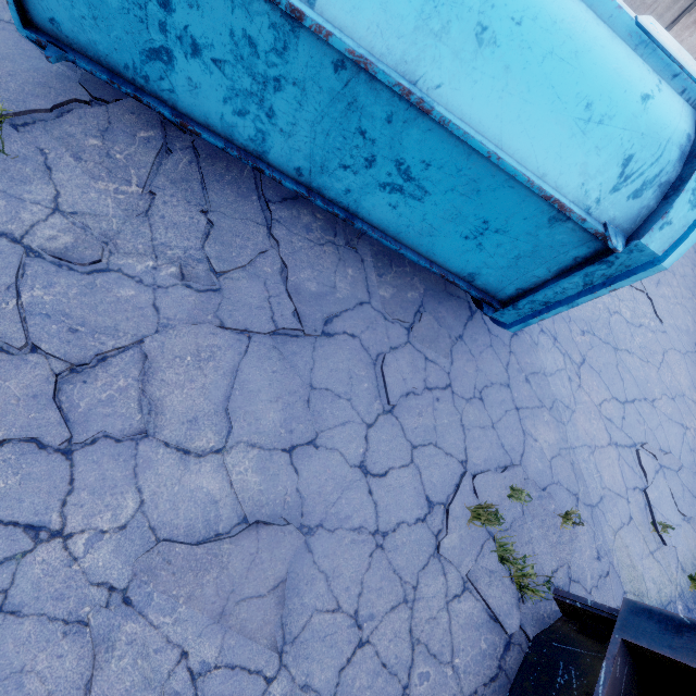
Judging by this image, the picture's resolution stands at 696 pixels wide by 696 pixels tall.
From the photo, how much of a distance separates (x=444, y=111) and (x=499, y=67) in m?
0.45

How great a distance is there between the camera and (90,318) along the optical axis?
2809mm

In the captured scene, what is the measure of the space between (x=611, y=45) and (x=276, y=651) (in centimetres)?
515

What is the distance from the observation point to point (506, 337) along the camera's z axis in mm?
5055

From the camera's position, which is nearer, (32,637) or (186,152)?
(32,637)

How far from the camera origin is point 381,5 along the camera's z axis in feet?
7.31

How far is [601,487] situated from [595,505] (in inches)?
12.6

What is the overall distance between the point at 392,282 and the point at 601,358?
419cm

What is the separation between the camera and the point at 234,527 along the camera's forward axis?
2734mm

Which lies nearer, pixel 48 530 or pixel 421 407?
pixel 48 530

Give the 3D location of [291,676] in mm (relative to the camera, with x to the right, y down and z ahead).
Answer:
(-409, 2402, 2541)

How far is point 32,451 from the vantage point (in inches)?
94.3

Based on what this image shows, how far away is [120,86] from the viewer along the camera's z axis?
3.02 m

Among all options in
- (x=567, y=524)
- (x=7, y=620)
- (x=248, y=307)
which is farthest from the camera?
(x=567, y=524)

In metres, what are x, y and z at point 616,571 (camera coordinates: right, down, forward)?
(3.29, 2.74, 4.27)

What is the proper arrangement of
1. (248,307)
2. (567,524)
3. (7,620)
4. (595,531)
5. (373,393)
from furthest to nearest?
(595,531)
(567,524)
(373,393)
(248,307)
(7,620)

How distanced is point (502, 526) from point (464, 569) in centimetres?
70

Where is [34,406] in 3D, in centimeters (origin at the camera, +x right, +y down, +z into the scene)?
(-219, 41, 242)

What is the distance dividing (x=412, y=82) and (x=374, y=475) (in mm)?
3255

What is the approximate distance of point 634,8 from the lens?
9.04 m

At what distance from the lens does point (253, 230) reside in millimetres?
3824

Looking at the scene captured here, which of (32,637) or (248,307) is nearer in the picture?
(32,637)

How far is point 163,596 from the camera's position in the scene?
7.89 ft
